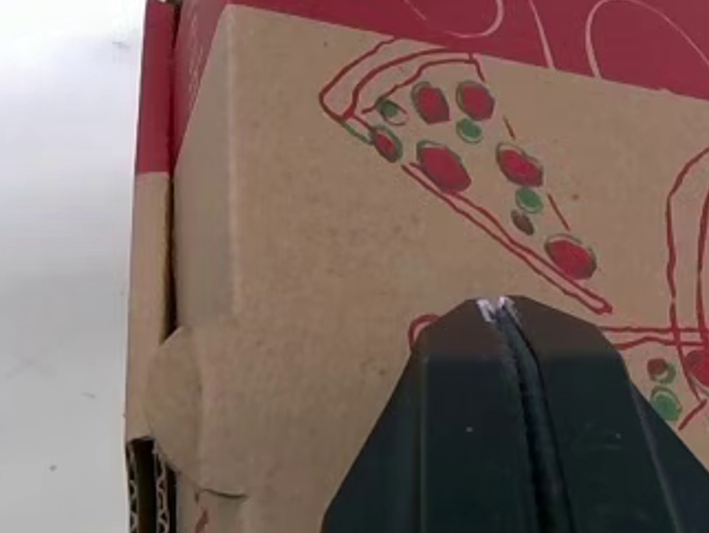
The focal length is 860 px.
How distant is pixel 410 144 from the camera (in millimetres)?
113

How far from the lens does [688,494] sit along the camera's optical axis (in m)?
0.064

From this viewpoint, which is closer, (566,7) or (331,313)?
(331,313)

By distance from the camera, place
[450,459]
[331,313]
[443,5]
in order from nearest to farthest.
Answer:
[450,459] → [331,313] → [443,5]

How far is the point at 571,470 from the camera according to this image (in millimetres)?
65

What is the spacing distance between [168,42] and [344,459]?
0.099 m

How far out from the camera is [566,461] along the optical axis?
0.065 meters

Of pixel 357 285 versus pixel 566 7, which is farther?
pixel 566 7

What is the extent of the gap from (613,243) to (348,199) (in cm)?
3.8

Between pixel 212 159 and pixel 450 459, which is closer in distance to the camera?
pixel 450 459

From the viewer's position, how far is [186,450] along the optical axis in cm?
8.7

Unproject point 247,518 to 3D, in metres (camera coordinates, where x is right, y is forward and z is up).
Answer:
(-0.010, 0.084, -0.024)

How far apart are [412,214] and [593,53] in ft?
0.163

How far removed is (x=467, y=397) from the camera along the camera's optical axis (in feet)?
0.246

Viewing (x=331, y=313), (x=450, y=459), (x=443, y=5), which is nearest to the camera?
(x=450, y=459)

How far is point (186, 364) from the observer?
0.091 m

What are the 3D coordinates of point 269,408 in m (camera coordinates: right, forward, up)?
(-0.008, 0.090, -0.014)

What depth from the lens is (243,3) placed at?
116 mm

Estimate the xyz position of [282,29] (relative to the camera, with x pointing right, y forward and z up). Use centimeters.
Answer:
(-0.9, 11.6, 3.2)

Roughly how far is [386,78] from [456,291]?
1.27 inches

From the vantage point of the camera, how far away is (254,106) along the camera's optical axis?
0.355 feet

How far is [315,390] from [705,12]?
10.8 centimetres

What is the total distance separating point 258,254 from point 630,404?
4.5 centimetres
